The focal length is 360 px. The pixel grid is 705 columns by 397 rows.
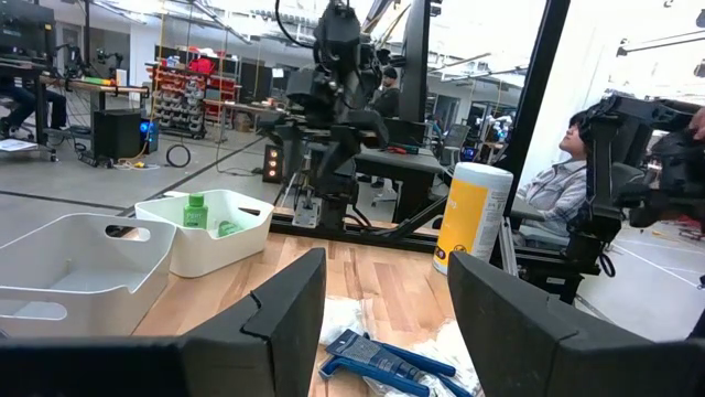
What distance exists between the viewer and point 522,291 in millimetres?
76

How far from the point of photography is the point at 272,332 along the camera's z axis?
0.060 metres

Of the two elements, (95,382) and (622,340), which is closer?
(95,382)

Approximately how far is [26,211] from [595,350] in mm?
2646

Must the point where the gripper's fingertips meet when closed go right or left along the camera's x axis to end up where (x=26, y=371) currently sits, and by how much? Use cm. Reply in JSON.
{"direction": "left", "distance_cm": 4.3}

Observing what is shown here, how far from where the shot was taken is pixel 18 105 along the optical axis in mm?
3128

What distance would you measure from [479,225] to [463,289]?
1.875ft

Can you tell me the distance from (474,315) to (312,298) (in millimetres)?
40

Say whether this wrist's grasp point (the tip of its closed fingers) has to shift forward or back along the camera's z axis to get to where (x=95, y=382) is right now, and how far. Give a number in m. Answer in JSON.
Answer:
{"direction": "back", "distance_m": 0.074}

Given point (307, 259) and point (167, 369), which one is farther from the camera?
point (307, 259)

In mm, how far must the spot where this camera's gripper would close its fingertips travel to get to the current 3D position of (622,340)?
62

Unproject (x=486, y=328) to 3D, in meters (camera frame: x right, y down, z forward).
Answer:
(0.030, 0.029, 0.082)

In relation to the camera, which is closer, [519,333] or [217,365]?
[217,365]

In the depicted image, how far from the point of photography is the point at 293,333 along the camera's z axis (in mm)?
71

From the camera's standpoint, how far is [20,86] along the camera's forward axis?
3.100 m

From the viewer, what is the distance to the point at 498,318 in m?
0.076

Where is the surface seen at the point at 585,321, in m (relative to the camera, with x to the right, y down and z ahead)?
(0.041, 0.022, 0.064)

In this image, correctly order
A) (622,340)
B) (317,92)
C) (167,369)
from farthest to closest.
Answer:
(317,92), (622,340), (167,369)

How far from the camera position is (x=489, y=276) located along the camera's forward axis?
0.085 meters

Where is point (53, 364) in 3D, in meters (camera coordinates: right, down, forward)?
(-0.030, 0.016, 0.035)

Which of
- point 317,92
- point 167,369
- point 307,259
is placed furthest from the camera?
point 317,92

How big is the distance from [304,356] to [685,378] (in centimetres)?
6.5

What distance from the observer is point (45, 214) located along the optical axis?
76.69 inches

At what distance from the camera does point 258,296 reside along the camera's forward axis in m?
0.074

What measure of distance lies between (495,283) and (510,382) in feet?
0.066

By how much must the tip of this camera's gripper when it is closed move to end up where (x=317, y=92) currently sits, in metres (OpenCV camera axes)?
(-0.061, -0.166, 0.370)
